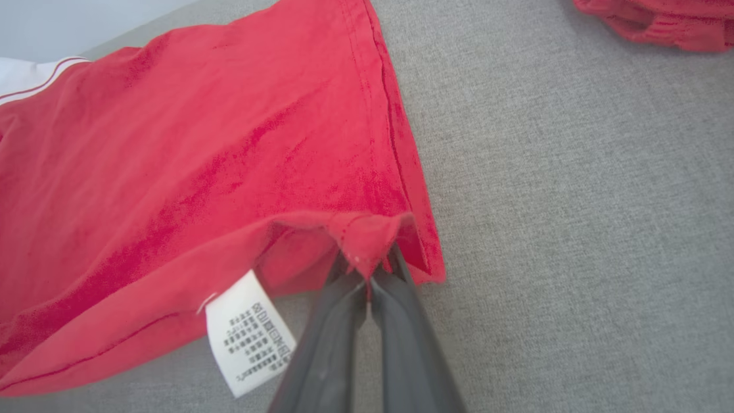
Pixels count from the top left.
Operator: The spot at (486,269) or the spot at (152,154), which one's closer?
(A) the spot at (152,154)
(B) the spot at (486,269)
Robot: (B)
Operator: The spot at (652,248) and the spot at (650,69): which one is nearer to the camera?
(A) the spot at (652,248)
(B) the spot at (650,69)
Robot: (A)
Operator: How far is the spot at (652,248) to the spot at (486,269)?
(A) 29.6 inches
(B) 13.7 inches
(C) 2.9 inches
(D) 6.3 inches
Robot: (C)
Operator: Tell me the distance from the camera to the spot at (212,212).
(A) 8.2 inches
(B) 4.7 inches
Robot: (A)
